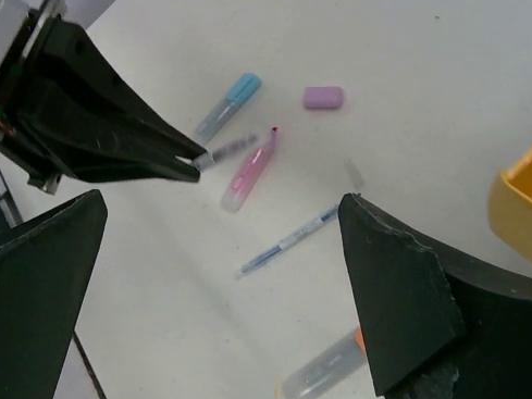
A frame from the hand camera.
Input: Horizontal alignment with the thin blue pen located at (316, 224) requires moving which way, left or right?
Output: right
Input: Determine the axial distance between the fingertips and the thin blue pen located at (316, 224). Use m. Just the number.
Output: 0.128
